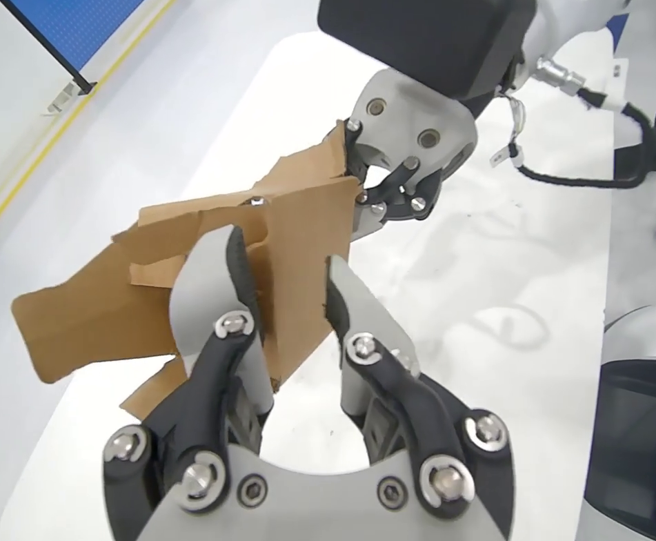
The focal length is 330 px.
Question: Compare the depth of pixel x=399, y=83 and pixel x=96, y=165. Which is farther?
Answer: Comparing pixel x=399, y=83 with pixel x=96, y=165, the object at greater depth is pixel x=96, y=165.

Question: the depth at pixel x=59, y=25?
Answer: Pixel x=59, y=25 sits 2.09 m from the camera.

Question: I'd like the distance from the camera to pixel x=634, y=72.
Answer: Looking through the camera, pixel x=634, y=72 is about 1.18 m away.

